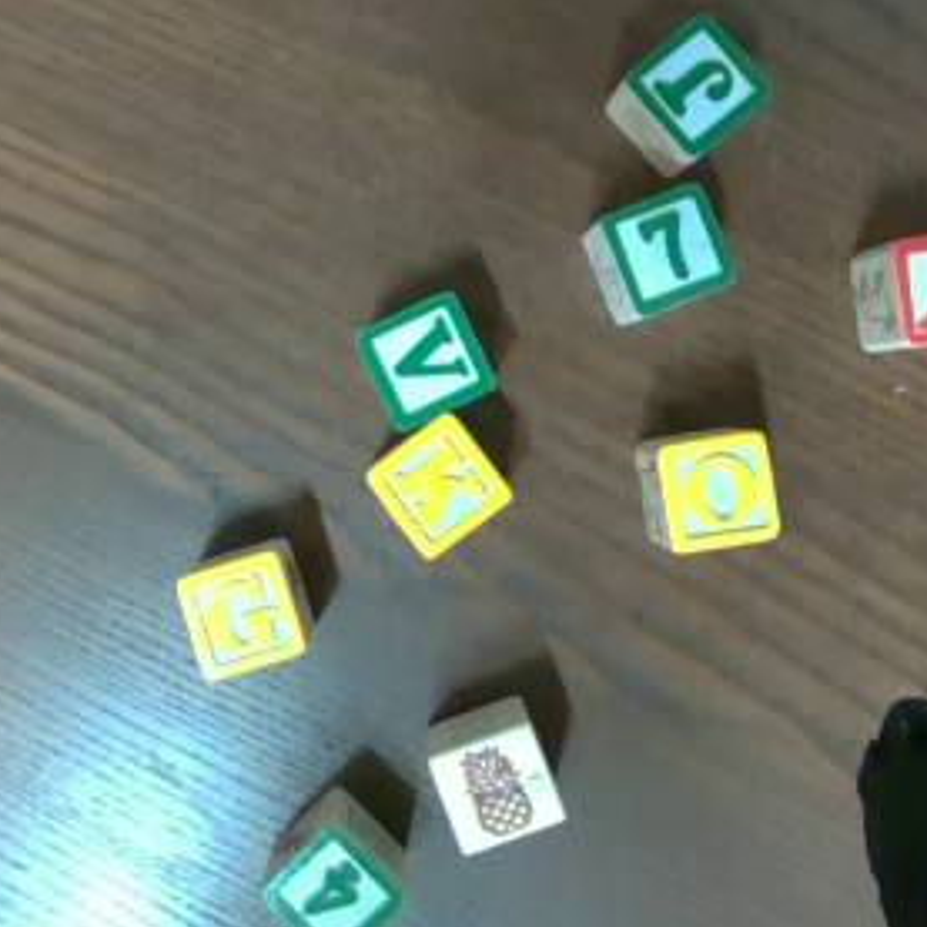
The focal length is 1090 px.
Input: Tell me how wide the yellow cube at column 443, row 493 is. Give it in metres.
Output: 0.029 m
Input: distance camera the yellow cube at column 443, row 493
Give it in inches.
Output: 11.8 in
